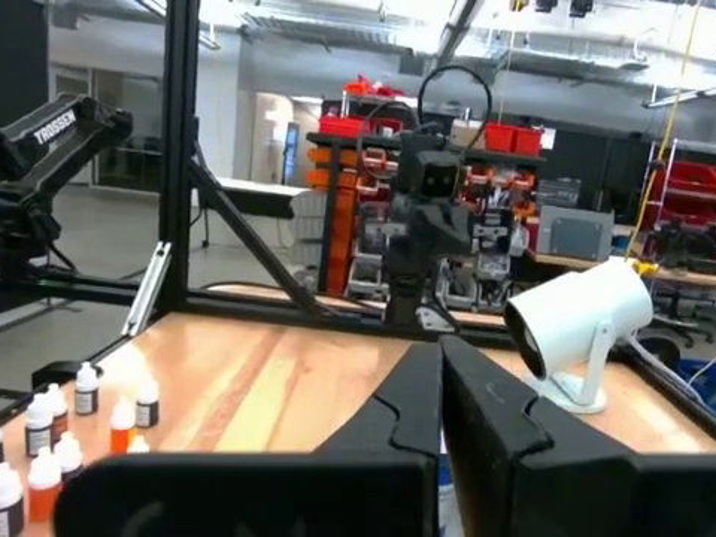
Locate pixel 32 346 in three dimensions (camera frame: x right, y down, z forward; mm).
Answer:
(-1567, 378, 2427)

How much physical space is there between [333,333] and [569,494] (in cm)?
70.5

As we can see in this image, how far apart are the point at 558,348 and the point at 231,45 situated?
483.3cm

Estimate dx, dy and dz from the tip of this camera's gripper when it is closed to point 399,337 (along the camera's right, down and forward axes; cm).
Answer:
(4.7, 8.9, 64.1)

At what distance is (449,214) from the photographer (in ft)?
1.746

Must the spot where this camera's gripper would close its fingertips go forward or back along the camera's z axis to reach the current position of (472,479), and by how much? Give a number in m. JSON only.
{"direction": "back", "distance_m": 0.031}

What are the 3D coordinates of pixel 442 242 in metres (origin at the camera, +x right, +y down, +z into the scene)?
(0.090, -0.028, 0.506)

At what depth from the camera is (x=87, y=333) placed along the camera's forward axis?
2.632 meters

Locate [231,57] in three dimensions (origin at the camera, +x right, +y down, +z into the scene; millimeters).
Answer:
(-1175, -1985, 4627)

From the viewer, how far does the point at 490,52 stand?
169.81 inches

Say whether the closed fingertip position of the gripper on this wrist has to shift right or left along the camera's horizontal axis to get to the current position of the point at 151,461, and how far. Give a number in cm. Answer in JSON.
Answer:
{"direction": "left", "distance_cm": 3.3}

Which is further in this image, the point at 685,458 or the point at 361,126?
the point at 361,126

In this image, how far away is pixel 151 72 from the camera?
4352 mm

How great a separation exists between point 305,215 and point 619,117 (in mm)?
3211

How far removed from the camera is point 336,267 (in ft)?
8.870

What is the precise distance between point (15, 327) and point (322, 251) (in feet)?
5.405

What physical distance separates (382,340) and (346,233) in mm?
1929

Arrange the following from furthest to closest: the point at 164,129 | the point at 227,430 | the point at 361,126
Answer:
the point at 361,126
the point at 164,129
the point at 227,430

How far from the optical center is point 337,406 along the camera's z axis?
53.2 centimetres

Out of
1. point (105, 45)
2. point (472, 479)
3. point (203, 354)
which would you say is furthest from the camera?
point (105, 45)

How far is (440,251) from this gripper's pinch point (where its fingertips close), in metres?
0.410

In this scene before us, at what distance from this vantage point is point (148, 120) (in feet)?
14.420

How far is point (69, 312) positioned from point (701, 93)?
5274 millimetres

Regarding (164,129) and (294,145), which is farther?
(294,145)

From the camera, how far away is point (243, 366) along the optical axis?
604mm

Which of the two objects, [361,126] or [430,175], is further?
[361,126]

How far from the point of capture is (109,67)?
14.316 feet
